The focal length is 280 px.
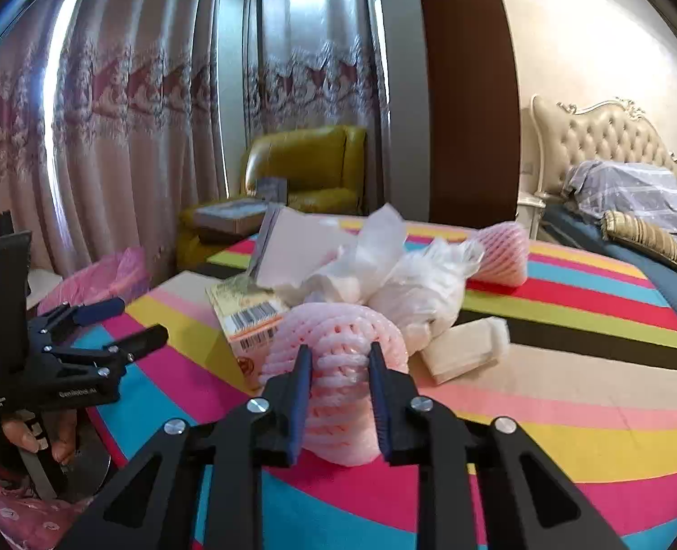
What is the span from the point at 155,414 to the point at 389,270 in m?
0.21

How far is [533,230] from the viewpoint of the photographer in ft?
4.51

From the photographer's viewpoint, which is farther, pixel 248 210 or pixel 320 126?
pixel 320 126

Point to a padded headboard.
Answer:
(612, 137)

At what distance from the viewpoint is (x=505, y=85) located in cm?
52.4

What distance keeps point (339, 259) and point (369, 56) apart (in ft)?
6.02

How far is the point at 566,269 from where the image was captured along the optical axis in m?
0.32

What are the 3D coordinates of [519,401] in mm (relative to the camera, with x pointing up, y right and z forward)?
(-87, 126, 148)

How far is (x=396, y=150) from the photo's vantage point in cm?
146.3

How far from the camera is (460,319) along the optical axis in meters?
0.24

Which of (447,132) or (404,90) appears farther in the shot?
(404,90)

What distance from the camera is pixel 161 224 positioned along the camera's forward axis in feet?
4.28

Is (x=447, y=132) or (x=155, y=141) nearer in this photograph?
(x=447, y=132)

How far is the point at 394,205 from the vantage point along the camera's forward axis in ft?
5.33

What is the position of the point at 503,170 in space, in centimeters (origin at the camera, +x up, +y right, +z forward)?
(29.7, 45.8, 63.8)

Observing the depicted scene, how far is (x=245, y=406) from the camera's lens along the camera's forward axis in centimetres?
7.3

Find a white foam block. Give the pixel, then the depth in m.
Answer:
(468, 344), 0.178 m

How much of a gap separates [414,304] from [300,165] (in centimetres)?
156.7

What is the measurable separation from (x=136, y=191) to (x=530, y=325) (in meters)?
1.57
